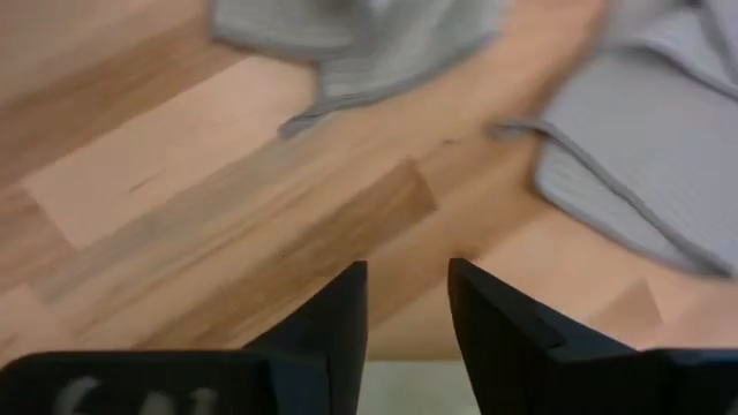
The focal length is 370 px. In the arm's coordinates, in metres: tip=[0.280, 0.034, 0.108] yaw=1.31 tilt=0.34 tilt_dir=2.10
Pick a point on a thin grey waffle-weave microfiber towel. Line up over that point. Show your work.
Thin grey waffle-weave microfiber towel: at (383, 44)
Going straight down, the gripper lands at: (342, 222)
Gap right in the image ≈ 0.023 m
Gap up in the image ≈ 0.102 m
Image right, in the arm's axes = (cos(yaw), sin(yaw)) = (cos(1.31), sin(1.31)) = (0.258, 0.966)
Image up, in the arm's axes = (-sin(yaw), cos(yaw)) = (-0.966, 0.258)
Move = gap right · image right + gap up · image up = 0.023 · (0.258, 0.966) + 0.102 · (-0.966, 0.258) = (-0.093, 0.049) m
Goal = tip + move = (0.280, 0.034) + (-0.093, 0.049) = (0.187, 0.083) m
Length of the move = √((-0.093)² + 0.049²) = 0.105 m
Lined up already (within 0.02 m)? 0.105 ≥ 0.02, so no
